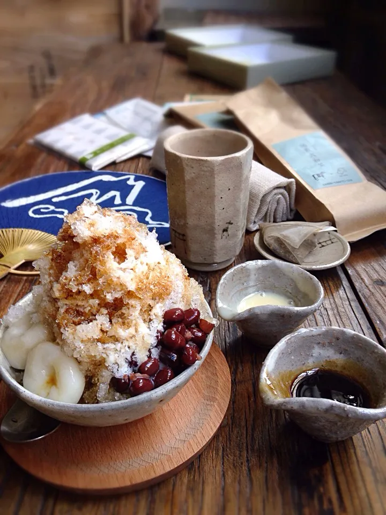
Input: How long is the pile of azuki beans at pixel (170, 353) physically?
Output: Approximately 6.8 centimetres.
Input: Check whether the beige ceramic cup at pixel (207, 195) measures more than 9 centimetres from side to side.
Output: Nope.
Input: Could you tell me whether the ceramic bowl at pixel (268, 314) would fit into a gap 4.3 centimetres wide?
Output: Nope.
Input: Quick check: width of the folded cloth napkin at pixel (260, 187)?
Output: Approximately 6.3 centimetres.
